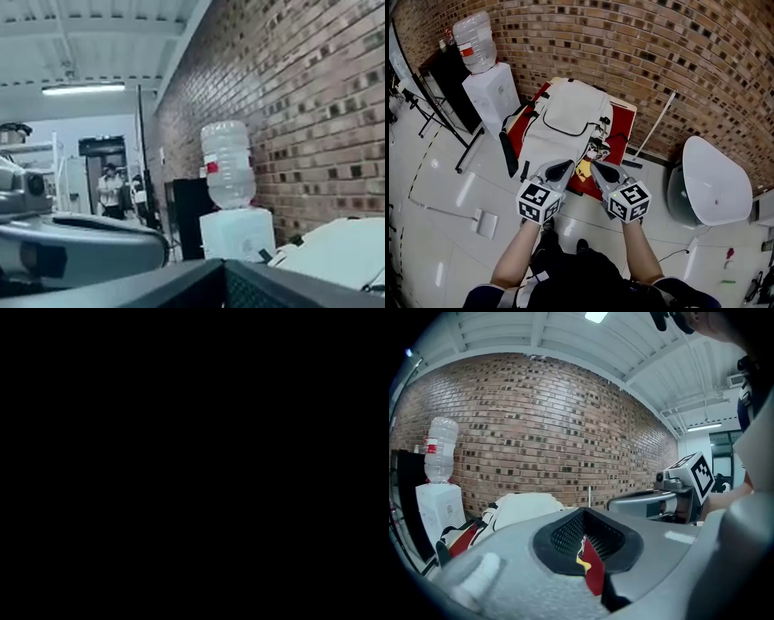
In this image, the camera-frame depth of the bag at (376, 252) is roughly 0.28 m.
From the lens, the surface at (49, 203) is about 0.17 m away.
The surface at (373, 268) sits 0.25 m from the camera.
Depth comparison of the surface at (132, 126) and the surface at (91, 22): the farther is the surface at (132, 126).
